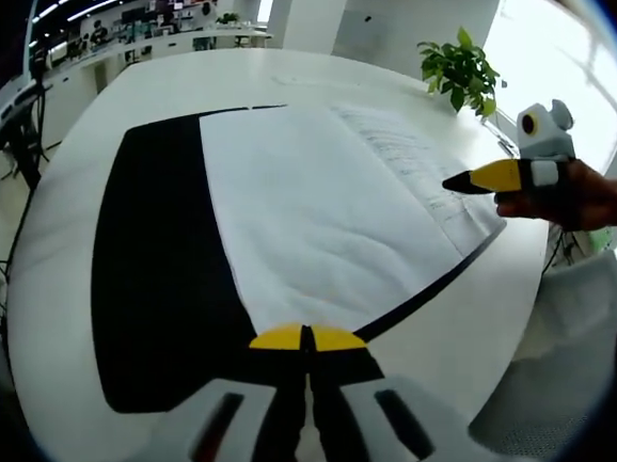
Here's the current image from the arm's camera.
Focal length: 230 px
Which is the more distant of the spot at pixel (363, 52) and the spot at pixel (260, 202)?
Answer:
The spot at pixel (363, 52), I'd say.
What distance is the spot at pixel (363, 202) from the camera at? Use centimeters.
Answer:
19.5 centimetres, roughly.
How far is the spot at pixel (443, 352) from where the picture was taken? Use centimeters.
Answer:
The depth is 12.6 centimetres.
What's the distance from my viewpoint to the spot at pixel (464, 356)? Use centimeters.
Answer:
It's about 12.5 centimetres away.
